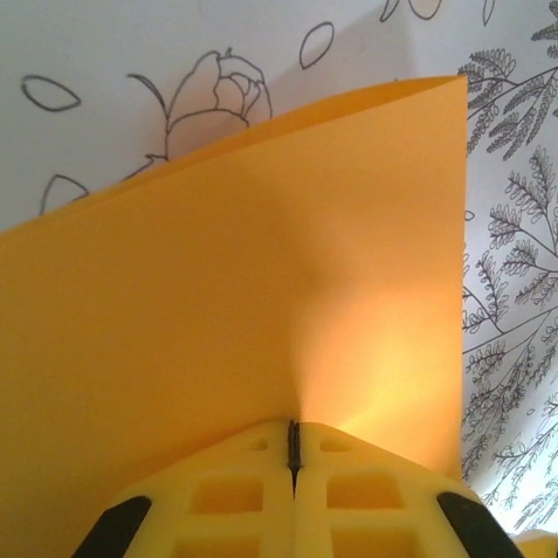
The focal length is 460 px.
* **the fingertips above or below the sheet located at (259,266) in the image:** below
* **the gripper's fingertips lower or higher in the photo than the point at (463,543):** higher
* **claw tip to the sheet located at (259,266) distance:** 0.042 meters
